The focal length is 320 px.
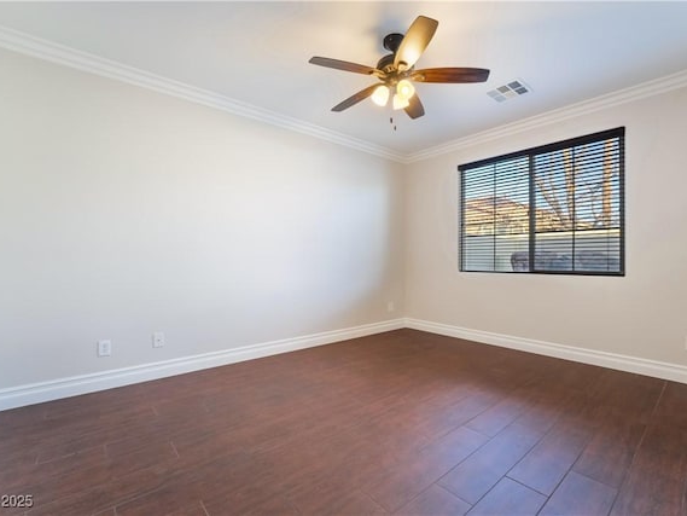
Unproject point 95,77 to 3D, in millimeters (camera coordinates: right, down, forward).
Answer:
(-1983, -1444, 2648)

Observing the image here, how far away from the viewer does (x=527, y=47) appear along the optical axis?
237 cm

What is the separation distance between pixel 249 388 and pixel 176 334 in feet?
2.97

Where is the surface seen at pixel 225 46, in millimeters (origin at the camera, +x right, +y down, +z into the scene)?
(-879, -1576, 2436)

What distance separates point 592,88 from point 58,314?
4.90 meters

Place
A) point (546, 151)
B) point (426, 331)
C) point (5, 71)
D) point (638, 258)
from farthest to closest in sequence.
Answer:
point (426, 331), point (546, 151), point (638, 258), point (5, 71)

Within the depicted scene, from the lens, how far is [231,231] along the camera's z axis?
3339mm

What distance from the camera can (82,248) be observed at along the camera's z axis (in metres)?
2.60

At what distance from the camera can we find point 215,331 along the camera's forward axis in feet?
10.6

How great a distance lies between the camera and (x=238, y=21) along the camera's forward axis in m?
2.18

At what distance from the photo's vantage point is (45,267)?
97.4 inches

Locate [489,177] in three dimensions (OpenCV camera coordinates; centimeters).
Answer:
(187, -103, 409)

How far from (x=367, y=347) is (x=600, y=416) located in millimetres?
2279

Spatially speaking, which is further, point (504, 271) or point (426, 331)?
point (426, 331)

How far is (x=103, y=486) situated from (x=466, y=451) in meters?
1.83

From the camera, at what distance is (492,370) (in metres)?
3.06

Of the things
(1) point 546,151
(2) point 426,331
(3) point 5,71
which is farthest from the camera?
(2) point 426,331

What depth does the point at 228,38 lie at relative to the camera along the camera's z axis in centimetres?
235

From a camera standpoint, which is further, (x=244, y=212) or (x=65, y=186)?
(x=244, y=212)

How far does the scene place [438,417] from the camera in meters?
2.17

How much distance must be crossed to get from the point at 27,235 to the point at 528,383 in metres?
4.09

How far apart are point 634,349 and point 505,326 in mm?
1181

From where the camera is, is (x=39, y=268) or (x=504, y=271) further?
(x=504, y=271)
